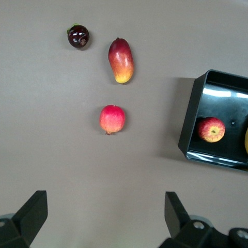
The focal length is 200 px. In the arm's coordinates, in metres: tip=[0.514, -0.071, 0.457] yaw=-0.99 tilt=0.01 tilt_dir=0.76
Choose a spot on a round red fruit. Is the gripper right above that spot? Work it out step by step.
Round red fruit: pixel (112, 118)
Where the gripper would land: (115, 134)
Gap right in the picture ≈ -0.006 m
Gap up in the picture ≈ 0.051 m
Picture right, in the arm's axes = (cos(yaw), sin(yaw)) = (cos(-0.99), sin(-0.99)) = (0.549, -0.836)
Picture up, in the arm's axes = (-sin(yaw), cos(yaw)) = (0.836, 0.549)
Move = gap right · picture right + gap up · picture up = -0.006 · (0.549, -0.836) + 0.051 · (0.836, 0.549) = (0.039, 0.033) m
New position = tip + move = (0.514, -0.071) + (0.039, 0.033) = (0.553, -0.038) m
Length of the move = √(0.039² + 0.033²) = 0.051 m
Lined up (within 0.02 m)? 0.051 ≥ 0.02, so no
